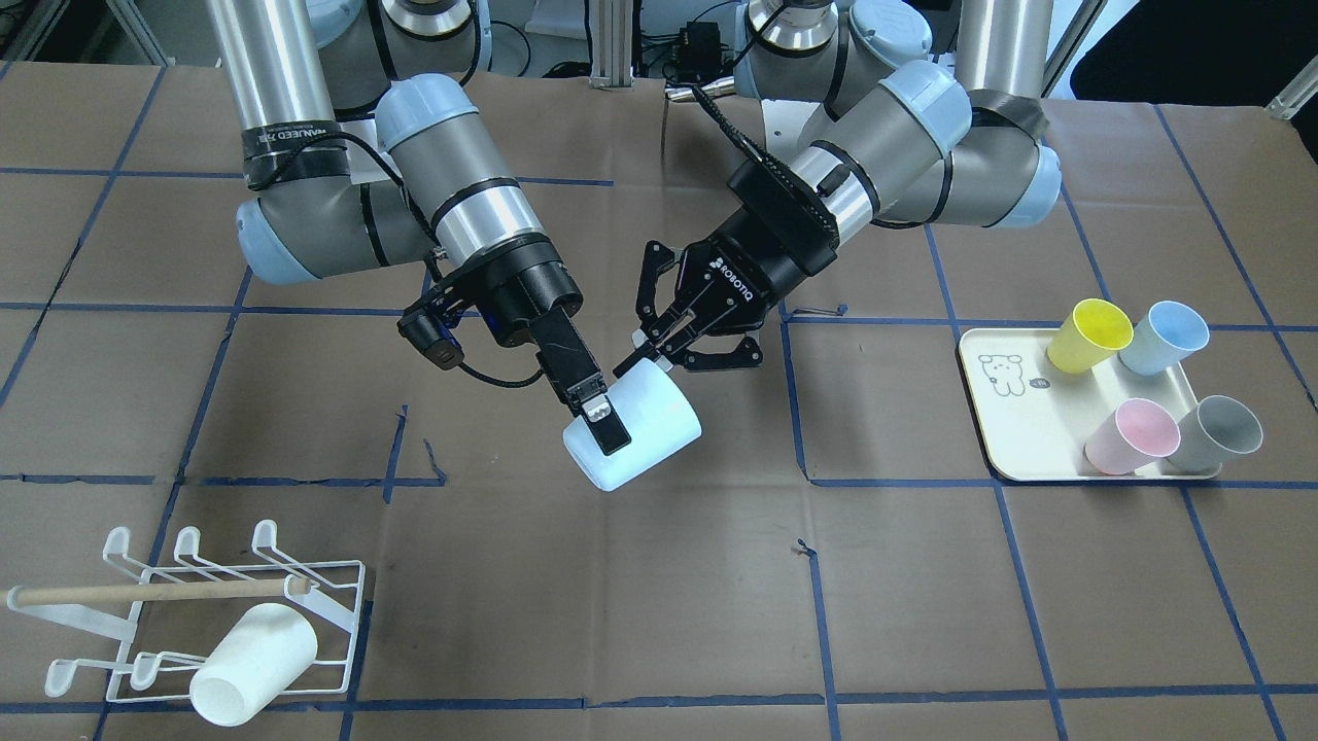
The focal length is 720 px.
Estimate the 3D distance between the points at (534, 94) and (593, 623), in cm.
84.4
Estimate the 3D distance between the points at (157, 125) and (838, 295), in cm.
106.4
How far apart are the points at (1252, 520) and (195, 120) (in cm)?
156.8
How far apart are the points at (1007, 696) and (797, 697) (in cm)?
22.5
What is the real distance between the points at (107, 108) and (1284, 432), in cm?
176.2
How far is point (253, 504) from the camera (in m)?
0.824
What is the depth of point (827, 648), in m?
0.771
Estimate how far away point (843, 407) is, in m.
0.919
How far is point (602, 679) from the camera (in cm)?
74.5
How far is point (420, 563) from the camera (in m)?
0.797
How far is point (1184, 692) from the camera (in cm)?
76.9
